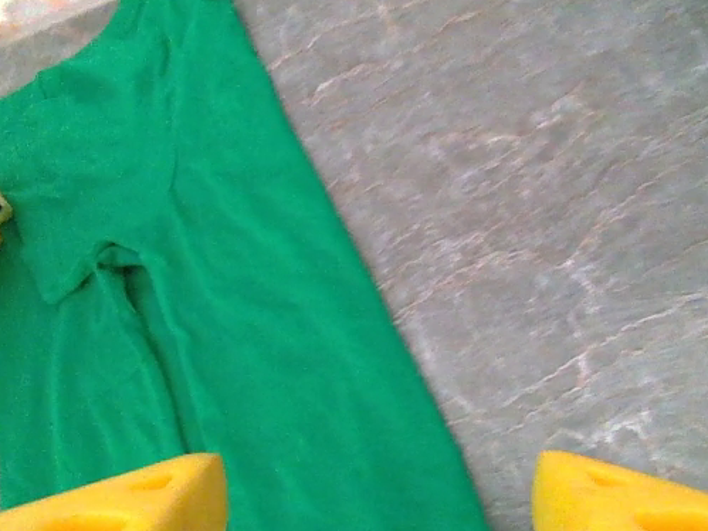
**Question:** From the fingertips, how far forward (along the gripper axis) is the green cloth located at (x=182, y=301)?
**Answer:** 7.9 in.

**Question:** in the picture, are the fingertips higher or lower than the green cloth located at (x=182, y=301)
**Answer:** Lower.

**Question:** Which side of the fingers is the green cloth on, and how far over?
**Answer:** 4.3 in to the left.

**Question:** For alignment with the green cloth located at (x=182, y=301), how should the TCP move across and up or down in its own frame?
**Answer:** 4.3 in to the left, then 3.1 in down.

